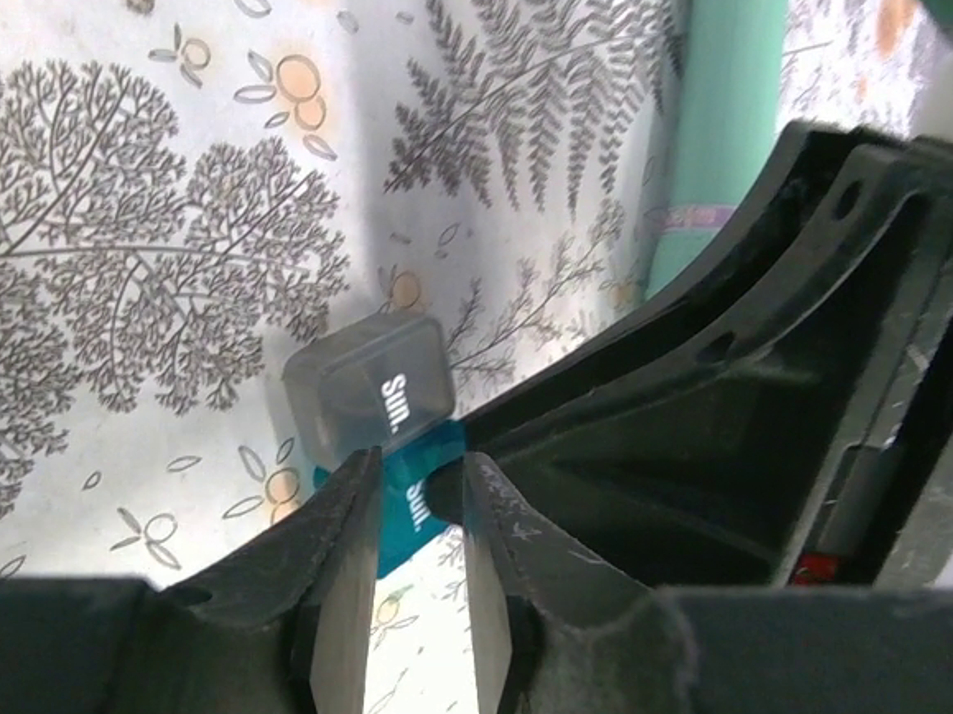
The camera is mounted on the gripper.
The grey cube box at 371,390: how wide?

3.9 cm

